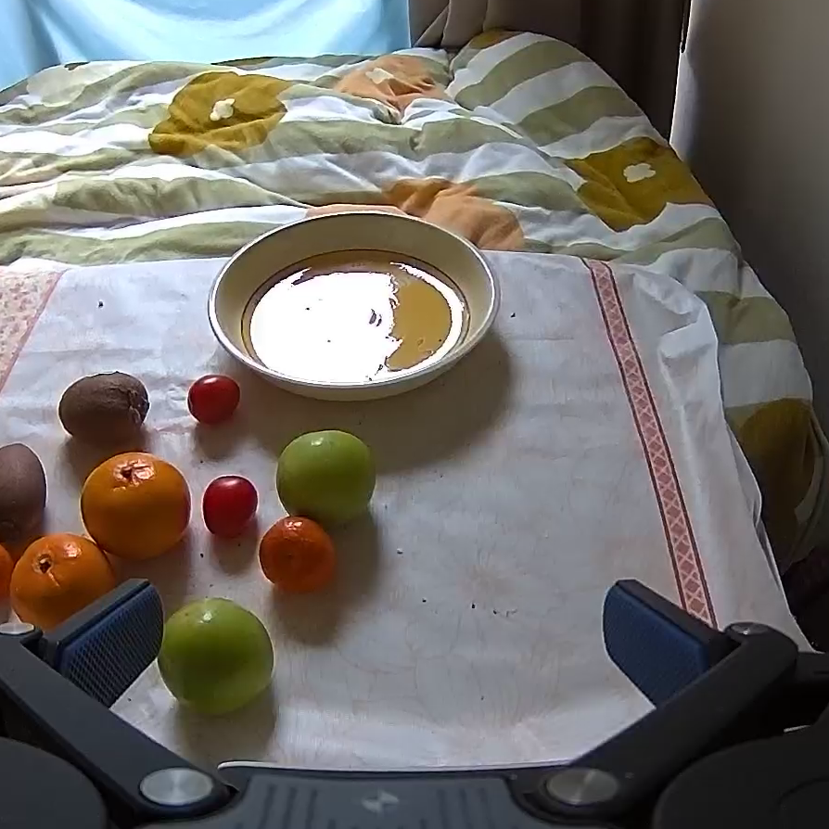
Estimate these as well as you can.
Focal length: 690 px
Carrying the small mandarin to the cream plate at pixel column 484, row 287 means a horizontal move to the right in the frame.
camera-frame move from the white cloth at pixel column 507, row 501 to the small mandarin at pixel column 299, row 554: 114 mm to the left, 20 mm down and 53 mm back
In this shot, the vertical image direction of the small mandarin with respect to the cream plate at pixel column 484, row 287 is down.
